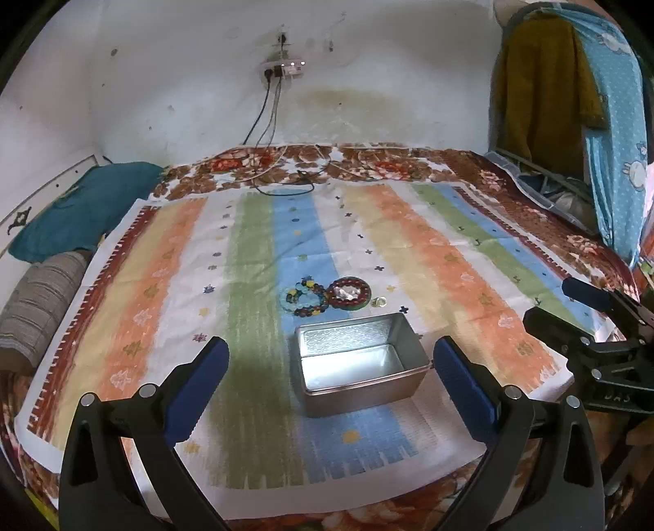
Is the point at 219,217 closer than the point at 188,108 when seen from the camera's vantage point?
Yes

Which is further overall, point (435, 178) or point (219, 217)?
point (435, 178)

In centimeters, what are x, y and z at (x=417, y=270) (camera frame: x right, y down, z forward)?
(17.5, 0.2, 49.4)

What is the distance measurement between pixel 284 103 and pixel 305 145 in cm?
21.5

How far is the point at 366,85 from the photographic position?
89.5cm

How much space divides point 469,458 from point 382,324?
21.1cm

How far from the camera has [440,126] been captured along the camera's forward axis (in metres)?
1.066

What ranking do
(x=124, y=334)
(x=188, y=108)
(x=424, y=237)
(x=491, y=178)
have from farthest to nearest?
(x=491, y=178) > (x=188, y=108) > (x=424, y=237) > (x=124, y=334)

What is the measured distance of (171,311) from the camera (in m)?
0.373

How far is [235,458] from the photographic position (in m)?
0.204

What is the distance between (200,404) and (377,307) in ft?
1.173

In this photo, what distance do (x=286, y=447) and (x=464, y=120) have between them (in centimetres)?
151.7

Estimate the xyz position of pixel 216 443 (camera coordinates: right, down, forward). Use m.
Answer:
(-0.132, 0.199, 0.214)

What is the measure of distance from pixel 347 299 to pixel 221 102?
38.76 inches

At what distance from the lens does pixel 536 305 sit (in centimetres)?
41.1

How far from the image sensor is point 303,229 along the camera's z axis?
1.975 ft

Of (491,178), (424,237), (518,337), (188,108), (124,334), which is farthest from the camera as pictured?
(491,178)

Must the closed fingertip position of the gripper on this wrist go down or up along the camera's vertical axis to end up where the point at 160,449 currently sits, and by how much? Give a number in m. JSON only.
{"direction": "down", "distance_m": 0.016}

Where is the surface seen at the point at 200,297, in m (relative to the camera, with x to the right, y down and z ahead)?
(-0.235, 0.050, 0.409)

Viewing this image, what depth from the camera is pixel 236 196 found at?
0.753 m

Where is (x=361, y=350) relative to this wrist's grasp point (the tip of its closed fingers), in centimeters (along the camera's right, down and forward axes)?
(4.2, 8.0, 21.2)

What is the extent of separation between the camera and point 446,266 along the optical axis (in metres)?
0.509

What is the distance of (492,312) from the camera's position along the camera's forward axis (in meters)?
0.403

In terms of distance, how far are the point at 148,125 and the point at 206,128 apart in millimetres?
300

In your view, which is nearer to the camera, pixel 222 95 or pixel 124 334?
pixel 124 334

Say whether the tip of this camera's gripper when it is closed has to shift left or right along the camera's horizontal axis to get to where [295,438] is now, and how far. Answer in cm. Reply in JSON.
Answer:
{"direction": "left", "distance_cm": 4.0}

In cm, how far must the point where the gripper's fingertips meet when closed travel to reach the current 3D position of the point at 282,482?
20.0
